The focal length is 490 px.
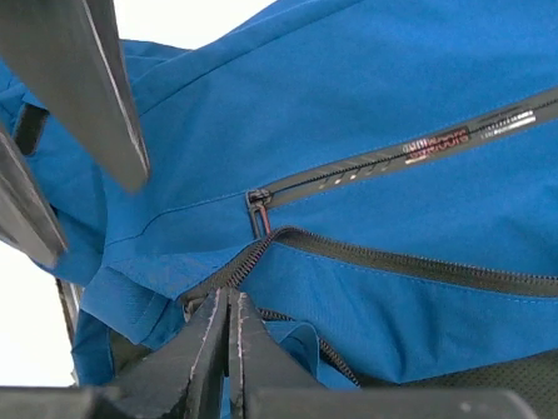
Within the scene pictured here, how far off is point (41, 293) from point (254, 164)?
20.9 cm

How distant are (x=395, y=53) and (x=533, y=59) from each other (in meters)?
0.066

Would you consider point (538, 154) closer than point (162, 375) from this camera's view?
No

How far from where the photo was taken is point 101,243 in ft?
1.109

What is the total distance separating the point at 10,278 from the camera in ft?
1.207

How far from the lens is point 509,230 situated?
22.3cm

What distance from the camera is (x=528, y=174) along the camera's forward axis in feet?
0.762

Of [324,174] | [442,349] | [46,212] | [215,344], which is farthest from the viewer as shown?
[324,174]

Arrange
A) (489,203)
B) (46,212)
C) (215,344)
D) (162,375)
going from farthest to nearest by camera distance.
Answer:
(489,203) > (46,212) > (215,344) > (162,375)

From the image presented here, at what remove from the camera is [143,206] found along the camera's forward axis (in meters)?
0.276

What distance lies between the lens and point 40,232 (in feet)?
0.448

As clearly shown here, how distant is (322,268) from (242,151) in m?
0.095

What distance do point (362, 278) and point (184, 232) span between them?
104 mm

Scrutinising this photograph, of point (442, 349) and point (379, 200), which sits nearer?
point (442, 349)

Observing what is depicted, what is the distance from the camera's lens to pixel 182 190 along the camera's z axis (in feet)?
0.904

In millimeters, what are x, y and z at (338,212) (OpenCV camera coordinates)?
(30, 2, 255)

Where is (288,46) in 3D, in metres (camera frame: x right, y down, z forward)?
(0.005, -0.091, 0.285)

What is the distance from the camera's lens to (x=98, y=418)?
0.034 metres

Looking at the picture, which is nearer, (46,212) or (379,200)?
(46,212)

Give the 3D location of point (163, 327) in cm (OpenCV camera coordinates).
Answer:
(-4.2, 4.3, 17.3)

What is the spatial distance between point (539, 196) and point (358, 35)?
128 mm

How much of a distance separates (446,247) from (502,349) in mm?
53

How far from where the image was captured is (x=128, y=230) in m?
0.273
